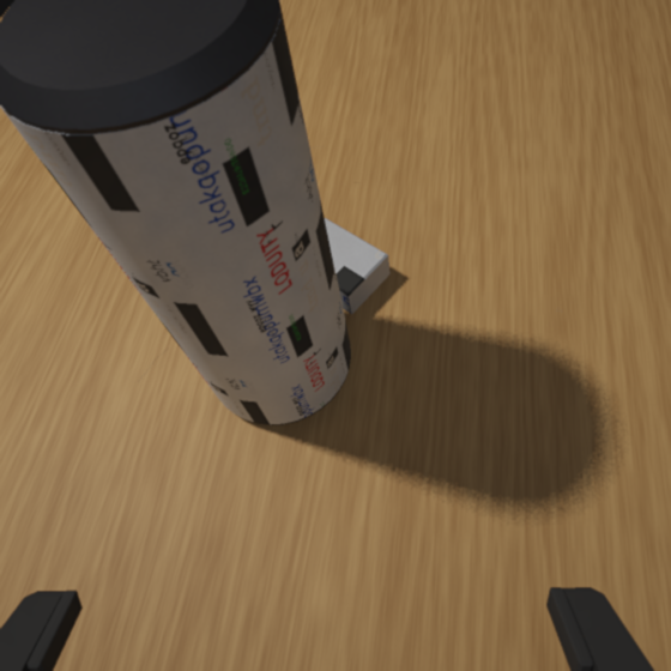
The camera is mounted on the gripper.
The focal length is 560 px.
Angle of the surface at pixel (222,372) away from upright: 0 deg
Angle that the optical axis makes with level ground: 59 deg
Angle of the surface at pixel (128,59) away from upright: 90 deg
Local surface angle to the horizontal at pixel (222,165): 90 deg
